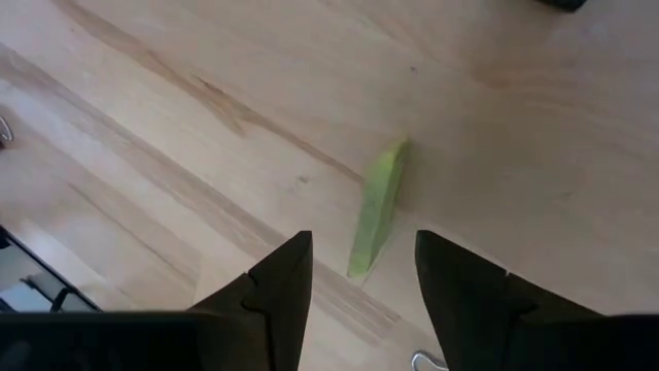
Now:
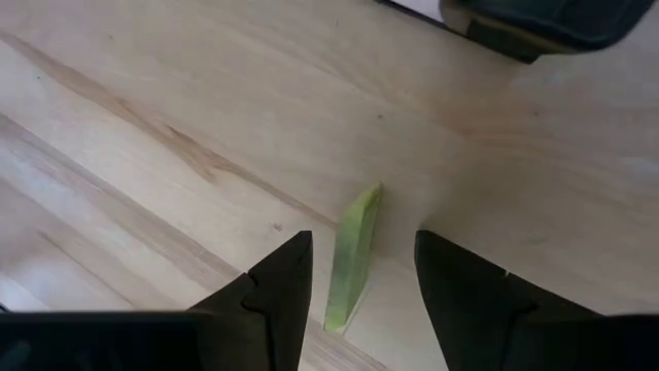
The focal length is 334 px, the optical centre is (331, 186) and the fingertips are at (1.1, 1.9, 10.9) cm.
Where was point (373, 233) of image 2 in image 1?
[398, 188]
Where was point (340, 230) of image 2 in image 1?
[366, 183]
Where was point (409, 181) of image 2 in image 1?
[437, 135]
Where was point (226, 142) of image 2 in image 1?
[255, 95]
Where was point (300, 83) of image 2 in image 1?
[332, 34]
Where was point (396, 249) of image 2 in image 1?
[421, 205]
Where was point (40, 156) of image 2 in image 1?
[73, 110]
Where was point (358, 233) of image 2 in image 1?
[384, 187]
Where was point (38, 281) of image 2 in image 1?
[68, 232]
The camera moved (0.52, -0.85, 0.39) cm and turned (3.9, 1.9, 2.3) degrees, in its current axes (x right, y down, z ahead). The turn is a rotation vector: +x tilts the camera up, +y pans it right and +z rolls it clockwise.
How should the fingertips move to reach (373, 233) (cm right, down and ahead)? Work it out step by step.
In image 1: (398, 188)
Lens distortion: small
With the camera's turn undone = (398, 188) rotated by (-3.9, -1.9, -2.3) degrees = (387, 208)
Parallax in y = 208 - 233 = -25 px
Pixels from centre = 208 - 186 = 22 px
Depth = (focal length * move down - pixels from centre * move ahead) / parallax = (334 * (-0.85) - 22 * 0.39) / (-25) = (-283.9 - 8.58) / (-25) = -292.48 / (-25) = 11.7 cm
Right of the camera = (x - centre x) * depth / focal length = (373 - 331) * 11.7 / 334 = 1.5 cm
Down from the camera = (y - centre y) * depth / focal length = (233 - 186) * 11.7 / 334 = 1.6 cm
From the fingertips = (right, down, depth) - fingertips = (1.5, 1.6, 11.7) - (1.1, 1.9, 10.9) = (0.4, -0.3, 0.8) cm
Would the fingertips close on that exact spot? maybe
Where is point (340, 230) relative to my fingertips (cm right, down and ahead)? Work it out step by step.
In image 1: (366, 183)
Lens distortion: small
With the camera's turn undone = (366, 183) rotated by (-3.9, -1.9, -2.3) degrees = (355, 205)
Parallax in y = 205 - 230 = -25 px
Pixels from centre = 205 - 186 = 19 px
Depth = (focal length * move down - pixels from centre * move ahead) / parallax = (334 * (-0.85) - 19 * 0.39) / (-25) = (-283.9 - 7.41) / (-25) = -291.31 / (-25) = 11.7 cm
Right of the camera = (x - centre x) * depth / focal length = (340 - 331) * 11.7 / 334 = 0.3 cm
Down from the camera = (y - centre y) * depth / focal length = (230 - 186) * 11.7 / 334 = 1.5 cm
From the fingertips = (right, down, depth) - fingertips = (0.3, 1.5, 11.7) - (1.1, 1.9, 10.9) = (-0.8, -0.4, 0.8) cm
Would the fingertips close on that exact spot? maybe
